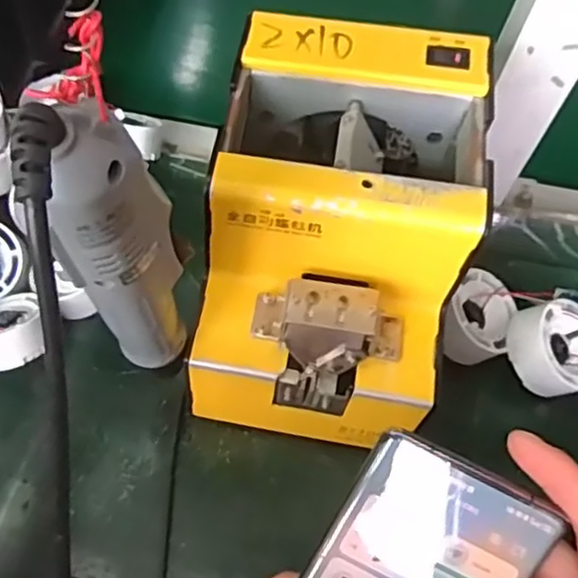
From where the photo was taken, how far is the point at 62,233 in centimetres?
19.5

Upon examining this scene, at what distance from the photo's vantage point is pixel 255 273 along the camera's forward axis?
1.143 ft

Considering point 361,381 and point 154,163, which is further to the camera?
point 154,163

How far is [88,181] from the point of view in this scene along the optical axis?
0.592ft

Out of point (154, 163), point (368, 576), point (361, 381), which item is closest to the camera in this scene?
point (368, 576)

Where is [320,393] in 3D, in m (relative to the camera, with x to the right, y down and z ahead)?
(0.014, 0.054, 0.338)

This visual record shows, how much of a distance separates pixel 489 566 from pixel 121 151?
20.4 centimetres

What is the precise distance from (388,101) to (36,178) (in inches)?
9.54

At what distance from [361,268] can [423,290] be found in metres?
0.032

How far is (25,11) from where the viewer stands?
19.91 inches

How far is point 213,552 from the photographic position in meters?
0.354

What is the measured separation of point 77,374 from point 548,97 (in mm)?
318

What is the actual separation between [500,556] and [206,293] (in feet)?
0.602

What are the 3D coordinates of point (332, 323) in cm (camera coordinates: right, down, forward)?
(1.9, 1.7, 32.0)

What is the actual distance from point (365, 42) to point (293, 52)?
36 millimetres

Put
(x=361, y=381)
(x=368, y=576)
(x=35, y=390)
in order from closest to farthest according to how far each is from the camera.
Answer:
(x=368, y=576), (x=361, y=381), (x=35, y=390)

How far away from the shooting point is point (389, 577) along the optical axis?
0.850ft

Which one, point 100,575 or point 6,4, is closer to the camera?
point 100,575

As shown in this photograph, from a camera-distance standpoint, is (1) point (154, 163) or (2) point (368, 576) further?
(1) point (154, 163)

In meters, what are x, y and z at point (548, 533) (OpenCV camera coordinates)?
(0.095, 0.092, 0.254)

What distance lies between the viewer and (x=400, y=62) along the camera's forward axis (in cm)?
35.4

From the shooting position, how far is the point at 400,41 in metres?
0.356

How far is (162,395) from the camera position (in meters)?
0.397
